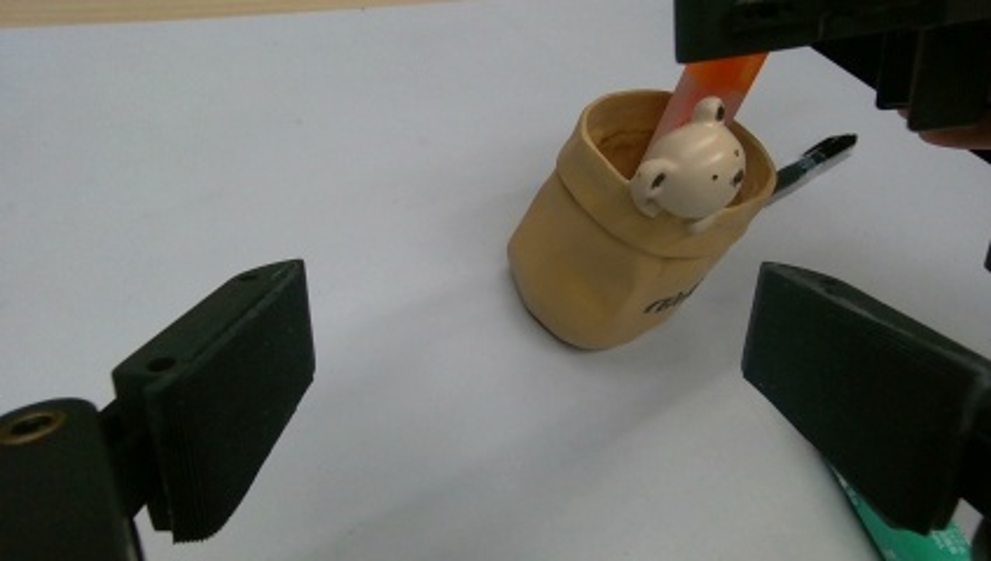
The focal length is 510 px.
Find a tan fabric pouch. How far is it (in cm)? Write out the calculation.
Pixel: (611, 265)
Edge pixels: (552, 175), (708, 265)
Apparent size = sqrt((708 - 552)^2 + (265 - 175)^2) = 180 px
True size: about 6.4 cm
Distance from the camera = focal length * true size / apparent size = 510 * 6.4 / 180 = 18.1 cm
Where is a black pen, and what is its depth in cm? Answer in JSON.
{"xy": [821, 157], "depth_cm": 33.0}
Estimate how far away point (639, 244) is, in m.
0.163
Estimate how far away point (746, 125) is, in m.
0.358
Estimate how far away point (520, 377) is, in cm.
19.7
